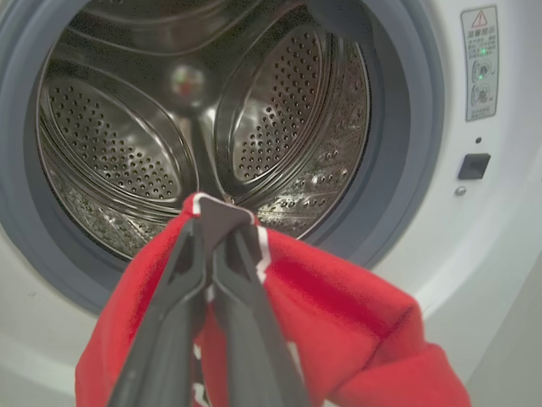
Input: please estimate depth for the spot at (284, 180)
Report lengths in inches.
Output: 27.8
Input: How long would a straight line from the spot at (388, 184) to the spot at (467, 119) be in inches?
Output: 3.0
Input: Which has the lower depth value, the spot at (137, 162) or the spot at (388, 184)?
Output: spot at (388, 184)
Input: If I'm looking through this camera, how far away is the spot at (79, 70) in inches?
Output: 21.0
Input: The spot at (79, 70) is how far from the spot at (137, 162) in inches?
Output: 7.1
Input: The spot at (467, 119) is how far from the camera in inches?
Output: 12.0
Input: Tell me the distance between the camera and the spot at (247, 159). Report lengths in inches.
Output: 27.1
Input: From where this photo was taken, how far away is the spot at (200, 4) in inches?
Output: 21.1
